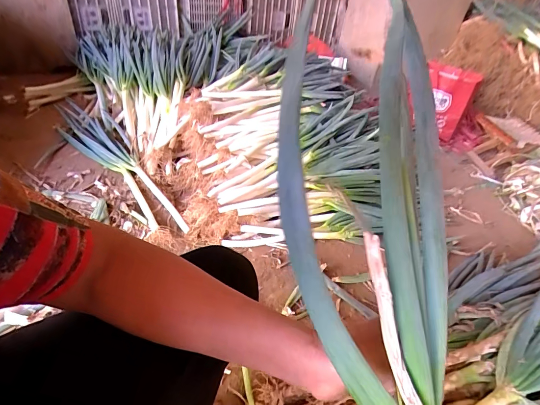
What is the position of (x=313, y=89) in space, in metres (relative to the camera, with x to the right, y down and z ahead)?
(0.178, -0.462, 1.326)

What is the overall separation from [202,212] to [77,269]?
0.71 m

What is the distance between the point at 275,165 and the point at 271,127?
146mm

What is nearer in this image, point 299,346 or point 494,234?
point 299,346

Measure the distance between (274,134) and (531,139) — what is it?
3.629 feet

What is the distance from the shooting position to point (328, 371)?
0.862 feet

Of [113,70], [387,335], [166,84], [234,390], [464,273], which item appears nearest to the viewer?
[387,335]

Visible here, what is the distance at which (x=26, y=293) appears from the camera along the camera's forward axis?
10.28 inches

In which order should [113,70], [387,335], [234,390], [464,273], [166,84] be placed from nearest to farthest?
[387,335] → [234,390] → [464,273] → [166,84] → [113,70]

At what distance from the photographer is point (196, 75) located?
147.2 cm

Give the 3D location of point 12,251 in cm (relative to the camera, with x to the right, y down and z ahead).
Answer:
(-18.5, 3.5, 23.3)

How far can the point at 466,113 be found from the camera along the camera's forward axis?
5.747 ft

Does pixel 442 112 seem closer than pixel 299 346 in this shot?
No

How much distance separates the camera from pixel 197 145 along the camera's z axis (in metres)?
1.13

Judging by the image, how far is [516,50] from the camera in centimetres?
181.0

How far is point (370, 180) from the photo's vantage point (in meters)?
1.09

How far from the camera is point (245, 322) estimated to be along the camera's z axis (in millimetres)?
288

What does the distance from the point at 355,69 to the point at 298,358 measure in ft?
7.00

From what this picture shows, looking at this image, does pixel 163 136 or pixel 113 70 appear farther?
pixel 113 70

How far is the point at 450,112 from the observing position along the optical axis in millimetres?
1484

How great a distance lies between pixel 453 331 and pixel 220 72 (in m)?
1.39

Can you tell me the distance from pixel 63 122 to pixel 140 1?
842 millimetres

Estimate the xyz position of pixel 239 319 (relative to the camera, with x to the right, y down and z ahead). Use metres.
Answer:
(-0.028, 0.104, 0.290)
